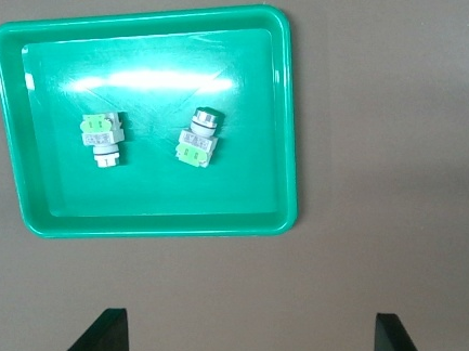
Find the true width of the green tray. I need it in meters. 0.335 m
